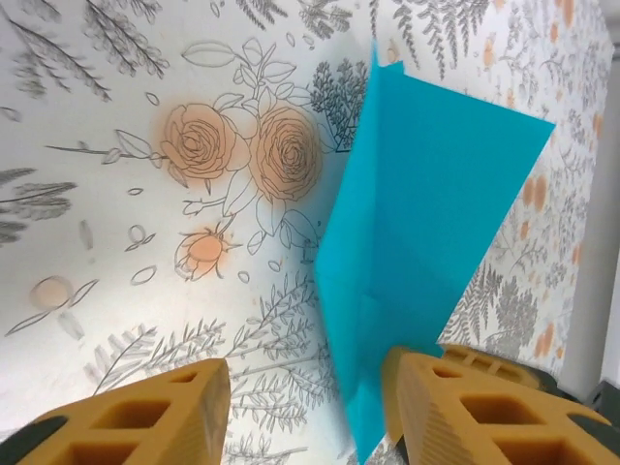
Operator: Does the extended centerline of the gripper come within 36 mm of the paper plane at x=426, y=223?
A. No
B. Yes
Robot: A
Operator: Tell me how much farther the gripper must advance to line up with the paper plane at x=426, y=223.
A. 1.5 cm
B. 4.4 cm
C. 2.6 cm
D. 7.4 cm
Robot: D
